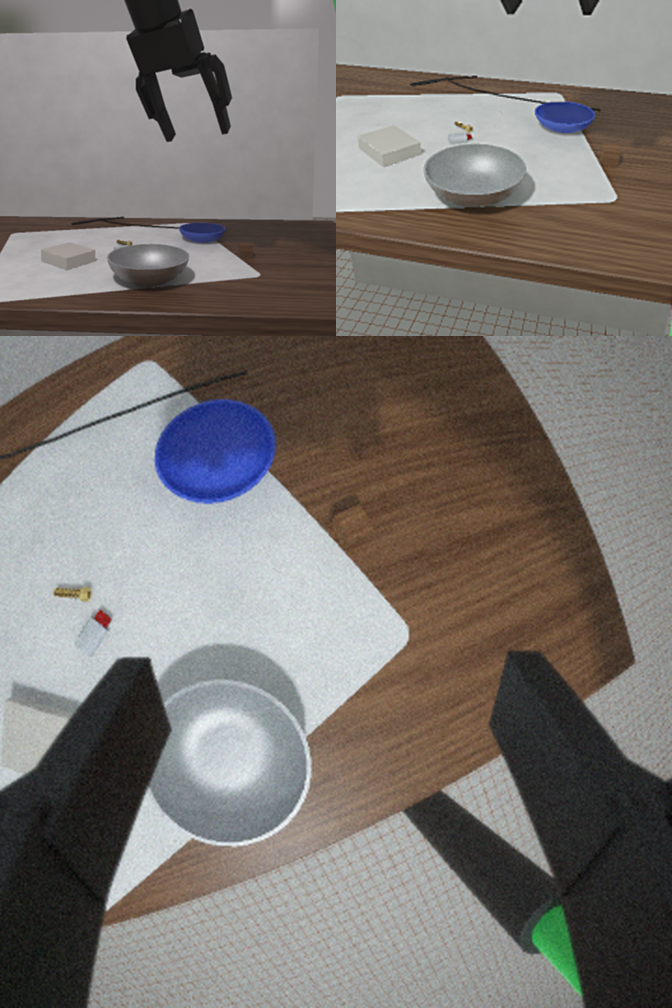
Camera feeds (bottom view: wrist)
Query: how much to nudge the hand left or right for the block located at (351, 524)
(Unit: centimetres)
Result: 2.0 cm to the right
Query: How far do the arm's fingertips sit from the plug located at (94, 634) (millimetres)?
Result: 272 mm
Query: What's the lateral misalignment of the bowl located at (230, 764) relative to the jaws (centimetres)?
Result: 7.9 cm to the left
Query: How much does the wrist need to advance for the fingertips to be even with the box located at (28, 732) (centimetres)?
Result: 12.3 cm
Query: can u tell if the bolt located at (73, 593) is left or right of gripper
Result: left
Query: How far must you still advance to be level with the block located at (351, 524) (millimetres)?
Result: 235 mm
